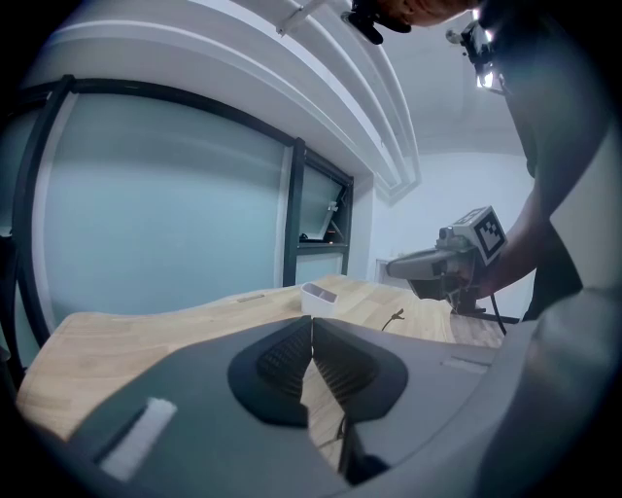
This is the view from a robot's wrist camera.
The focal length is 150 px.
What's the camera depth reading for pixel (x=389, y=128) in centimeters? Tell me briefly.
The depth is 108.4 cm.
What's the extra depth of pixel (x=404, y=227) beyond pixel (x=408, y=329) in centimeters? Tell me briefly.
by 197.7 cm
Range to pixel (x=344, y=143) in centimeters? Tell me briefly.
Looks like 111.0 cm.
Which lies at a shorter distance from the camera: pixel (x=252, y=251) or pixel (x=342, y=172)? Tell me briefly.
Pixel (x=252, y=251) is closest.
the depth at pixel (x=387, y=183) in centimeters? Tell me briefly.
The camera is 232.6 cm from pixel (x=387, y=183).
